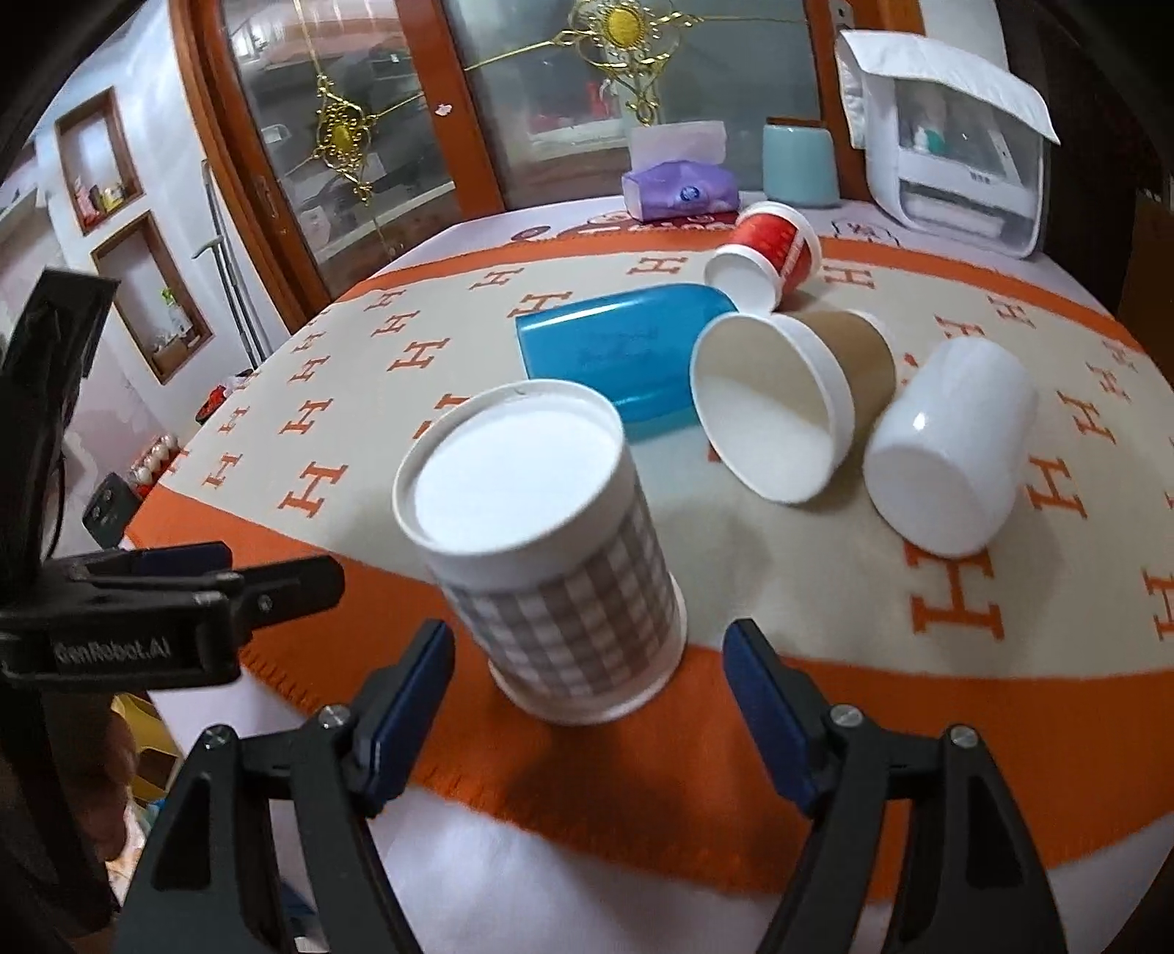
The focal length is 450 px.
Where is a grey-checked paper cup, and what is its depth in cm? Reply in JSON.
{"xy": [557, 565], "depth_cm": 8.2}
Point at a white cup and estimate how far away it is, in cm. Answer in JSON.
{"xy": [954, 448], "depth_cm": 10.8}
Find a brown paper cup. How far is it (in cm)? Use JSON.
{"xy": [793, 396], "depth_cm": 14.0}
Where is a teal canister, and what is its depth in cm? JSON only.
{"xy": [799, 166], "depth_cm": 41.5}
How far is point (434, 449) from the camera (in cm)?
10.4
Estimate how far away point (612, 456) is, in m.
0.086
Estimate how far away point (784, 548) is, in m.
0.158
